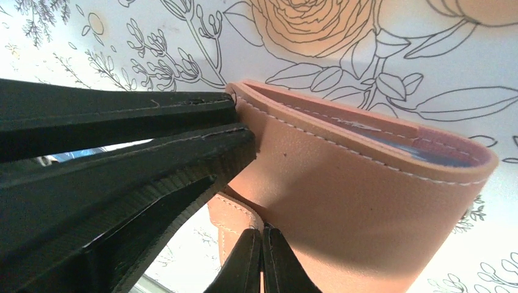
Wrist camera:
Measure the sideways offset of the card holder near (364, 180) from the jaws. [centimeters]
2.6 cm to the right or so.
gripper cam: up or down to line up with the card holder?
Should be up.
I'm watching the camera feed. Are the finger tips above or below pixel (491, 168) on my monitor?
The finger tips appear below pixel (491, 168) in the picture.
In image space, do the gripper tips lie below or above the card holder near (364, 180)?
In the image, the gripper tips are below the card holder near (364, 180).
